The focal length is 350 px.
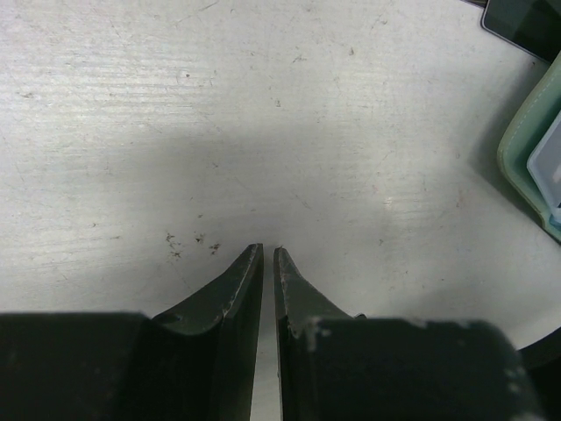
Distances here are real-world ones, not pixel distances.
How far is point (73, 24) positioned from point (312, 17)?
8.8 centimetres

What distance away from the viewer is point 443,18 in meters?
0.156

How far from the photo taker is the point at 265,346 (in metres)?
0.164

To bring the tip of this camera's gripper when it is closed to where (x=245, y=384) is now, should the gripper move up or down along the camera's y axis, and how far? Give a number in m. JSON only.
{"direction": "down", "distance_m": 0.037}

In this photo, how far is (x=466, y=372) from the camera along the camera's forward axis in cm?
3.1

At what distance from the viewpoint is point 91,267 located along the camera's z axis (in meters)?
0.133

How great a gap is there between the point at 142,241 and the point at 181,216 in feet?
0.059

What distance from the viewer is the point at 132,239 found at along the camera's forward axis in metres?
0.135

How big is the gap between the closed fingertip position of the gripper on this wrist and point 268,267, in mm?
9

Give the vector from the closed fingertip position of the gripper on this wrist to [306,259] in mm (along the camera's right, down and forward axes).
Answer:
(18, 4, 11)

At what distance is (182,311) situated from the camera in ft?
0.259

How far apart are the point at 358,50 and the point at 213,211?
0.304ft

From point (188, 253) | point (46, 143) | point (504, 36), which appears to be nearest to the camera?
point (46, 143)

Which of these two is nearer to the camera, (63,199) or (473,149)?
(63,199)

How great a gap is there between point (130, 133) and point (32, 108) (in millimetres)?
32

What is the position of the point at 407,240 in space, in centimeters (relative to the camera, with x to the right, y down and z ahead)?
(6.6, 1.3, 17.6)

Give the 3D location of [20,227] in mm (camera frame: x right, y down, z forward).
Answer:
(-93, 5, 123)

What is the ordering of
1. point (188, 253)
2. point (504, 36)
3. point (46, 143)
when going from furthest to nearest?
point (504, 36), point (188, 253), point (46, 143)

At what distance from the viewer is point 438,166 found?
0.172 meters

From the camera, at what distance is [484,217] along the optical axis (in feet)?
0.619

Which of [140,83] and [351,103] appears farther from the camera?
[351,103]

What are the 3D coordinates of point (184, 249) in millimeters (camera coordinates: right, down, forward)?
(-39, 14, 142)

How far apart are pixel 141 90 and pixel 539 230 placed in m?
0.228

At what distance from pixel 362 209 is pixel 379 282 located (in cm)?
4.1

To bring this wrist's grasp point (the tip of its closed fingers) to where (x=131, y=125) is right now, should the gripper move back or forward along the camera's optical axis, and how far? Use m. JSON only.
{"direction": "back", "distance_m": 0.023}

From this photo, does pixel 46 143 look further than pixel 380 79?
No

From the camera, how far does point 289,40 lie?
0.451ft
